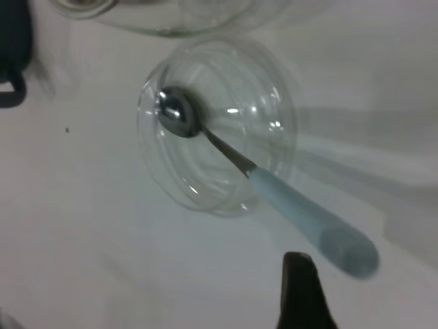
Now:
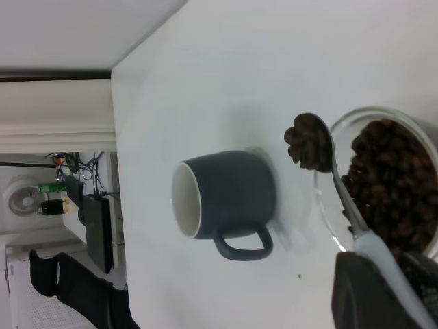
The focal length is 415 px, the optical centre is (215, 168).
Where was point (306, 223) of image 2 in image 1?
[68, 54]
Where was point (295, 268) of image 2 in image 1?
[61, 119]
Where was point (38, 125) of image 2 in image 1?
out of view
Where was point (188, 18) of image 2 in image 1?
out of view
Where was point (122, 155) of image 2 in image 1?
out of view
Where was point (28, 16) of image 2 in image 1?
out of view
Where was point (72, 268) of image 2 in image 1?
out of view
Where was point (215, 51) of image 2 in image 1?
out of view
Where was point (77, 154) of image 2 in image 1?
out of view
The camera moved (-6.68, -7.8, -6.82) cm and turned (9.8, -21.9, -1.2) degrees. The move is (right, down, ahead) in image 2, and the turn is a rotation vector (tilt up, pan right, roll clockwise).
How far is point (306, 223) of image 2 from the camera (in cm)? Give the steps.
In image 1: (68, 54)
Lens distortion: small
Corrected for the turn = (68, 54) rotated by (-9.8, 21.9, 1.2) degrees = (236, 131)
Shift in y = 131 - 223 = -92 px
Pixels from centre = 131 - 168 = -37 px
Depth = (focal length * move down - pixels from centre * move ahead) / shift = (415 * (-7.8) - (-37) * (-6.82)) / (-92) = (-3237 - 252.34) / (-92) = -3489.34 / (-92) = 37.9 cm
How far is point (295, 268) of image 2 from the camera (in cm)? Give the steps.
In image 1: (61, 119)
Lens distortion: small
Corrected for the turn = (61, 119) rotated by (-9.8, 21.9, 1.2) degrees = (227, 191)
Shift in y = 191 - 268 = -77 px
Pixels from centre = 191 - 168 = 23 px
Depth = (focal length * move down - pixels from centre * move ahead) / shift = (415 * (-7.8) - 23 * (-6.82)) / (-77) = (-3237 - (-156.86)) / (-77) = -3080.14 / (-77) = 40.0 cm
